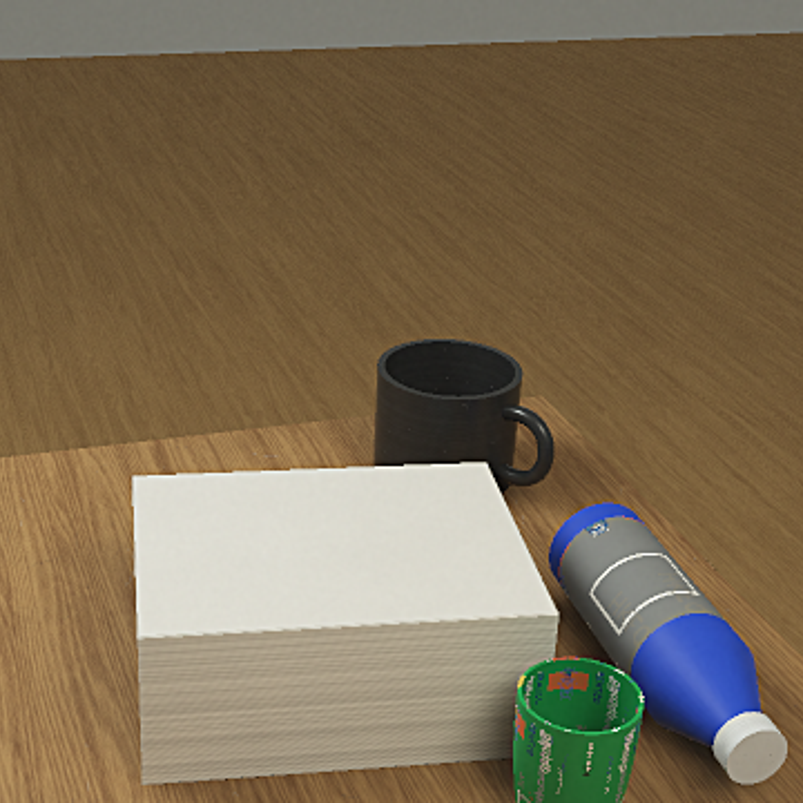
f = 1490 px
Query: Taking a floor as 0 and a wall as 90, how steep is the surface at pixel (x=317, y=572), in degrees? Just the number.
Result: 0
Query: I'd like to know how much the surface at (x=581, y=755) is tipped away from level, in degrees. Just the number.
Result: 89
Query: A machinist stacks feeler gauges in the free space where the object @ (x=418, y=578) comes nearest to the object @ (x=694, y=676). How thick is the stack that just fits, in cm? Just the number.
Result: 4
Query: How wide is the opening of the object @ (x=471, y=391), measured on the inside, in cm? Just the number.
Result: 8
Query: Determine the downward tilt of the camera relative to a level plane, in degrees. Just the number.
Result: 26
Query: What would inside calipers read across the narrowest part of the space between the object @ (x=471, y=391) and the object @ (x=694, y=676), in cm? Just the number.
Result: 8
